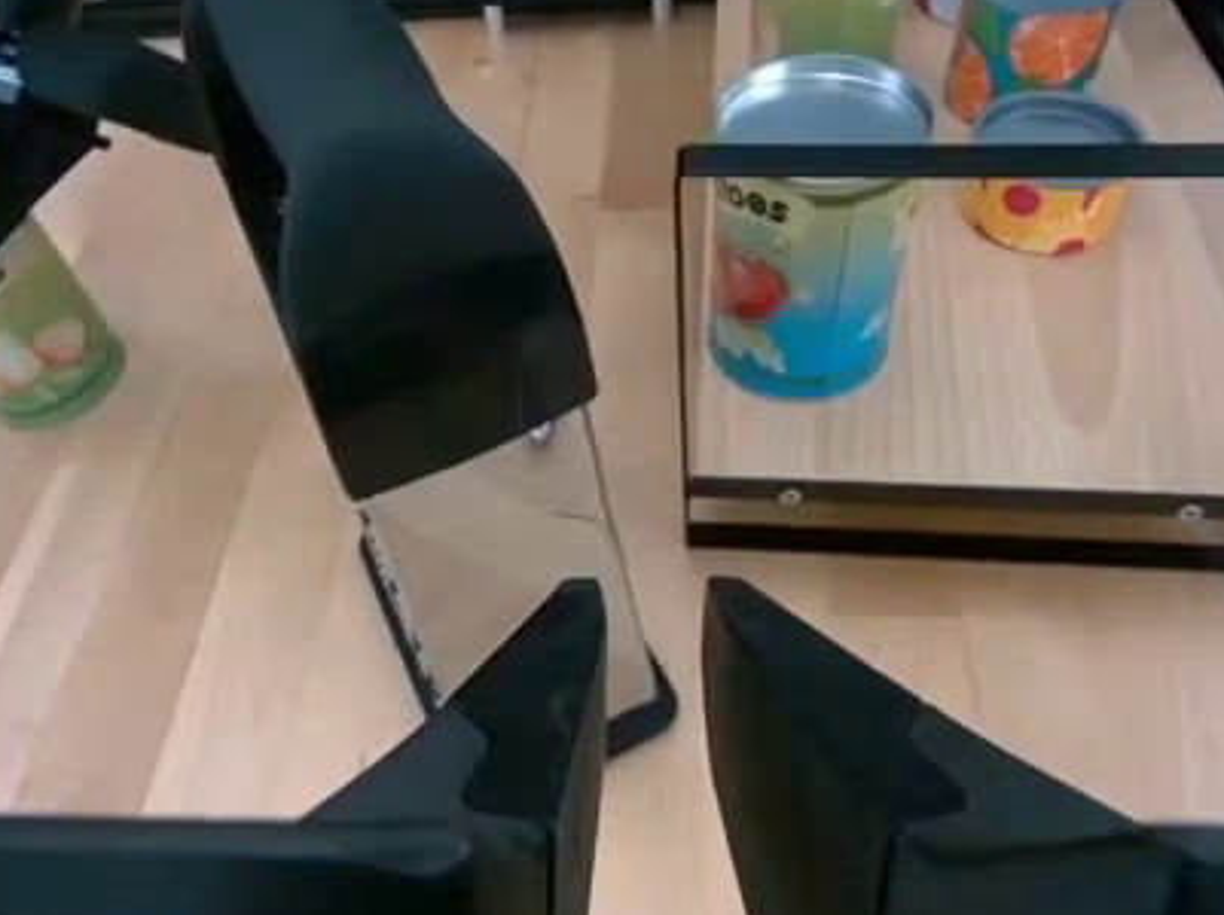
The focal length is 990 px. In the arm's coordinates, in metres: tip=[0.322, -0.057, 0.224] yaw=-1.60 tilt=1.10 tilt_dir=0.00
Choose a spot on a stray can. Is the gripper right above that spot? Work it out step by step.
Stray can: at (7, 318)
Where the gripper would land: below the image
Offset right in the image ≈ -0.251 m
Offset up in the image ≈ 0.257 m
Image right, in the arm's axes = (cos(yaw), sin(yaw)) = (cos(-1.60), sin(-1.60)) = (-0.029, -1.000)
Image up, in the arm's axes = (-sin(yaw), cos(yaw)) = (1.000, -0.029)
Move = offset right × image right + offset up × image up = -0.251 × (-0.029, -1.000) + 0.257 × (1.000, -0.029) = (0.264, 0.244) m
New position = tip + move = (0.322, -0.057) + (0.264, 0.244) = (0.586, 0.187) m
Distance to move = √(0.264² + 0.244²) = 0.359 m
Lined up (within 0.02 m)? 0.359 ≥ 0.02, so no
